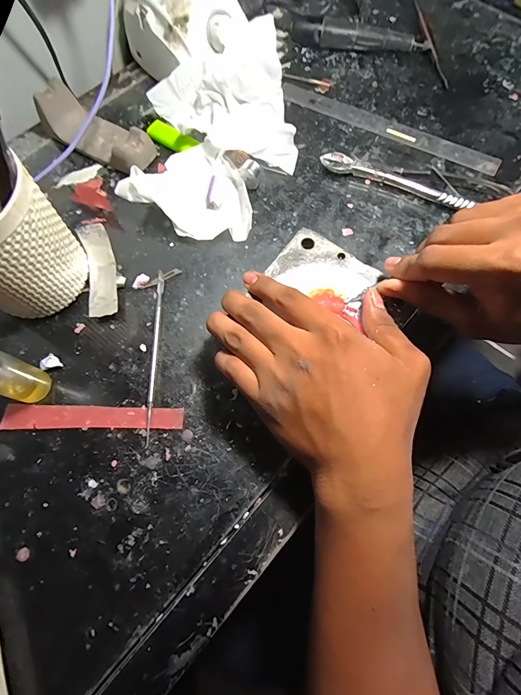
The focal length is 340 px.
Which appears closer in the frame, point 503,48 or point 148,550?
point 148,550

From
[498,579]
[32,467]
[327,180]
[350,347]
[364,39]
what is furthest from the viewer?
[364,39]

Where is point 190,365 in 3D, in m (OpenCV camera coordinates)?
(-0.061, 0.016, 0.298)

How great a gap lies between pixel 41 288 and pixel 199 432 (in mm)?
172

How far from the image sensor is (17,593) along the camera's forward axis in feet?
0.79

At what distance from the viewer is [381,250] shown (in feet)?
1.10

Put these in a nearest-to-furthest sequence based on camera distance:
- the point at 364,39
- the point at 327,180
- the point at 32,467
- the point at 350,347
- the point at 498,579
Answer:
the point at 350,347, the point at 498,579, the point at 32,467, the point at 327,180, the point at 364,39

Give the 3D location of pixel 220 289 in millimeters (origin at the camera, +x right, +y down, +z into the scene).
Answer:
(-38, -55, 322)

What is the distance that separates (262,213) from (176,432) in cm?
23.0

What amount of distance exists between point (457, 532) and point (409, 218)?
0.956 ft

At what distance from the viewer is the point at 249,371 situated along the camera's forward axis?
0.765 ft

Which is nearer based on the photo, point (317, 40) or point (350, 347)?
point (350, 347)

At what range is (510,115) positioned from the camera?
1.293 ft

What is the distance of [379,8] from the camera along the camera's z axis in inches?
18.04

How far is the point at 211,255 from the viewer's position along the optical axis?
33.3cm

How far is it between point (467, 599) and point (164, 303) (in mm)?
333

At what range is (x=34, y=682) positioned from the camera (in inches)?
9.02

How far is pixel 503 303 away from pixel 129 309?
0.29m

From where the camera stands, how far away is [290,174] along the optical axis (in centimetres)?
36.6

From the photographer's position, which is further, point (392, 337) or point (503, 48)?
point (503, 48)

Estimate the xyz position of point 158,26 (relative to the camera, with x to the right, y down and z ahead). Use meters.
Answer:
(-0.106, -0.334, 0.355)

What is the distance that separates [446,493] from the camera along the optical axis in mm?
319

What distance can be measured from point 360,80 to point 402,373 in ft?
1.29
